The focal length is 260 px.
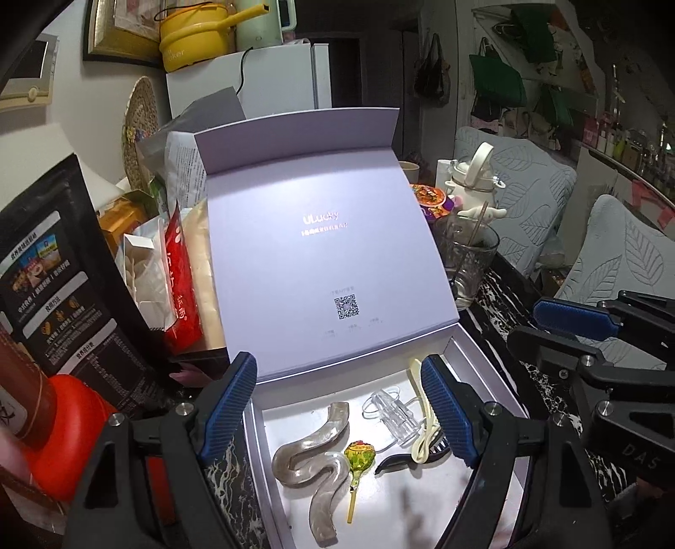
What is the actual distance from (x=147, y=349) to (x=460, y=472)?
317 mm

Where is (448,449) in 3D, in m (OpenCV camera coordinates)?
(0.102, 0.149, 0.186)

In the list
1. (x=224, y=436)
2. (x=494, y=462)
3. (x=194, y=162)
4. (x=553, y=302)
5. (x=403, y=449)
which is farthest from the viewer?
(x=194, y=162)

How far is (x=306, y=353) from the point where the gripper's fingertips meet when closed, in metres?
0.090

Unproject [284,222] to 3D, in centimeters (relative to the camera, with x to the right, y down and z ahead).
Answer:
(-4.9, -6.1, 24.0)

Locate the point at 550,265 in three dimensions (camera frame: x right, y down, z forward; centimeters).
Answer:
(130.7, -12.3, 117.5)

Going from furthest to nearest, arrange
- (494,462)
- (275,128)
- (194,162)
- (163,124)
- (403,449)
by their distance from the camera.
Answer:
(163,124) → (194,162) → (275,128) → (403,449) → (494,462)

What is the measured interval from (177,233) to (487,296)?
41.7cm

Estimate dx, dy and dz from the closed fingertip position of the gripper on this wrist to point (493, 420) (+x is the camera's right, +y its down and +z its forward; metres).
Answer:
(0.050, 0.008, -0.067)

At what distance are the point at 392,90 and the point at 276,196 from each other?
3.103 meters

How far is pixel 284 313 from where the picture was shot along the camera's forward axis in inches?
8.65

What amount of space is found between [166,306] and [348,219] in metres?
0.198

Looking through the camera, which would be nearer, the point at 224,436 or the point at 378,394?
the point at 224,436

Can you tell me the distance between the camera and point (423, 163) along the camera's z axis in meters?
2.122

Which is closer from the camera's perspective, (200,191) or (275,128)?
(275,128)

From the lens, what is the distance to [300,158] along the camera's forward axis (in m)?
0.263

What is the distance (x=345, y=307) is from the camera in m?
0.228

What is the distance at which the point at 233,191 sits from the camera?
0.793ft

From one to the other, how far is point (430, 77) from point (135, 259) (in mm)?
2192

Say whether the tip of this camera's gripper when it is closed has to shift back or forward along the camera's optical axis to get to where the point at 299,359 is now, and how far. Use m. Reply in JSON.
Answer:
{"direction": "forward", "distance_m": 0.082}

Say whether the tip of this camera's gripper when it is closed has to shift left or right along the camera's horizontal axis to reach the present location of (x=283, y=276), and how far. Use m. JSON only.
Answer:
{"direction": "left", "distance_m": 0.047}

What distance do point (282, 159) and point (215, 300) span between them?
16.7cm

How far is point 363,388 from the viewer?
251mm

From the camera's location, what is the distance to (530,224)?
0.503 meters

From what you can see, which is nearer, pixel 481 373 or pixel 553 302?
pixel 553 302

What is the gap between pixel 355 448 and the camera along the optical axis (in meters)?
0.186

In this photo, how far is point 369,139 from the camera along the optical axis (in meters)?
0.271
